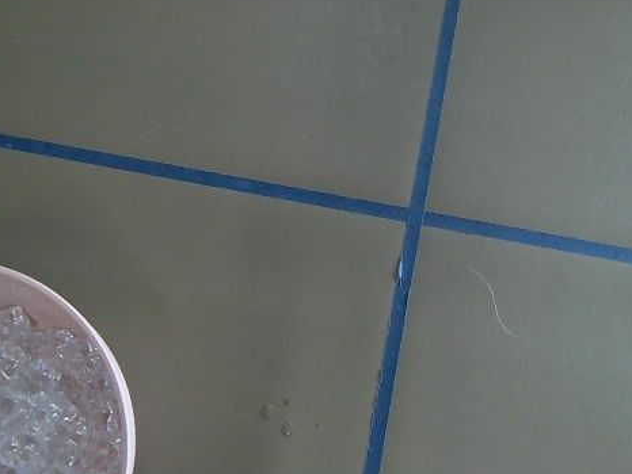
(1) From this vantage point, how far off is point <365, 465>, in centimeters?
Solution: about 40.2 cm
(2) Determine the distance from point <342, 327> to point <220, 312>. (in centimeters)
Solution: about 8.3 cm
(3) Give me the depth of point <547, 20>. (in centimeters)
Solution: about 46.2 cm
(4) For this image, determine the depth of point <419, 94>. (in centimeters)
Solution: about 45.1 cm
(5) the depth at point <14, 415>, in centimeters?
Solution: about 35.6 cm
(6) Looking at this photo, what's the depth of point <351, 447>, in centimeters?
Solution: about 40.4 cm
